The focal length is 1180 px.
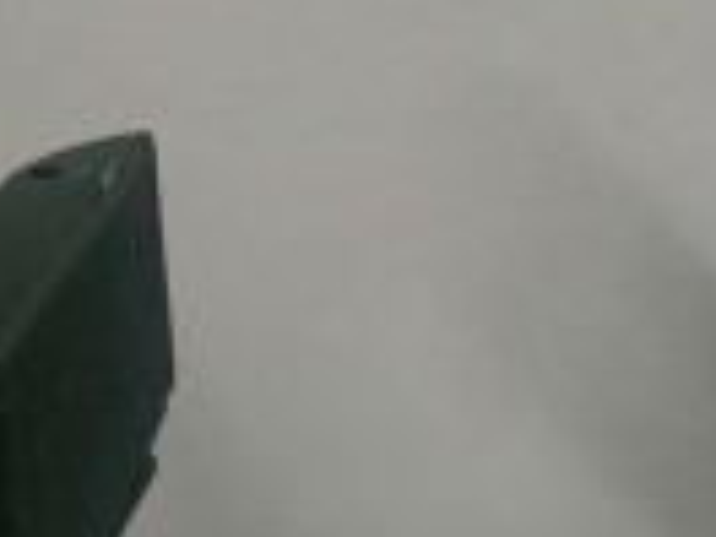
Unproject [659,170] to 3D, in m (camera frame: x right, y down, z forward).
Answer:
(0.038, -0.012, 0.147)

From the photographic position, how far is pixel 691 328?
0.138 m

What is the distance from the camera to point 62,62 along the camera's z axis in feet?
0.615

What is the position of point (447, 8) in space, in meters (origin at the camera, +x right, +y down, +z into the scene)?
(0.013, -0.037, 0.167)

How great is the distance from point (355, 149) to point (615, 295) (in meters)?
0.043

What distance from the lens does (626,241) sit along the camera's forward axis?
0.145 m

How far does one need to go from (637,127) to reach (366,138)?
1.47 inches

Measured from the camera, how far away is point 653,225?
0.144 meters

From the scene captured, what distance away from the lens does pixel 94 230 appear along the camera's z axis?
0.085 metres

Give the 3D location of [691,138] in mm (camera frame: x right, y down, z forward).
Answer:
(43, -17, 147)

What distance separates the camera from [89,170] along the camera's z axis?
0.310ft

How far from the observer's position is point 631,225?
14.5 centimetres

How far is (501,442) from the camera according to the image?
0.464 feet

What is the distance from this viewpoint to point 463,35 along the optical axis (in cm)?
16.4
